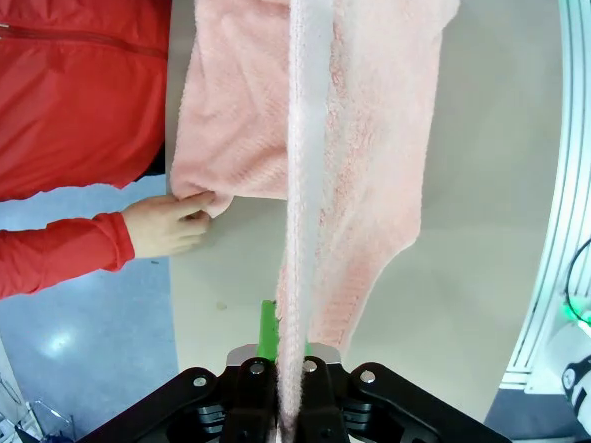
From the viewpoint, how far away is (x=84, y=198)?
1763 mm

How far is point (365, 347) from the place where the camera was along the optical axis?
553 millimetres

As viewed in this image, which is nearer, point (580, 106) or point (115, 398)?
point (580, 106)

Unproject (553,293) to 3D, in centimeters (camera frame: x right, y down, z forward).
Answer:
(51.6, 14.2, 58.6)

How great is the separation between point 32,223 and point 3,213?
416 millimetres

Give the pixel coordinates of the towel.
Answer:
[367,129]

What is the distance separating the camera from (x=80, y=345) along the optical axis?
2111 millimetres

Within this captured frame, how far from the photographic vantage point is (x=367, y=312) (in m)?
0.537

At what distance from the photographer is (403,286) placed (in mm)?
514

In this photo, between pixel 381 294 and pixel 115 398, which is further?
pixel 115 398

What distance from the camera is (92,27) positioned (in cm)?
35.9

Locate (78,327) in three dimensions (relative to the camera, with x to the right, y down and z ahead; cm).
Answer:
(-145.6, 71.3, 206.6)

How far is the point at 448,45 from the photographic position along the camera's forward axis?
0.419 meters

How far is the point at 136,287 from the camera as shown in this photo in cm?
181.2

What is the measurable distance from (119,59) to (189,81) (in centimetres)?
12.5

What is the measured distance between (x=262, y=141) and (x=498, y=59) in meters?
0.358

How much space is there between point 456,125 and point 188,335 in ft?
1.886
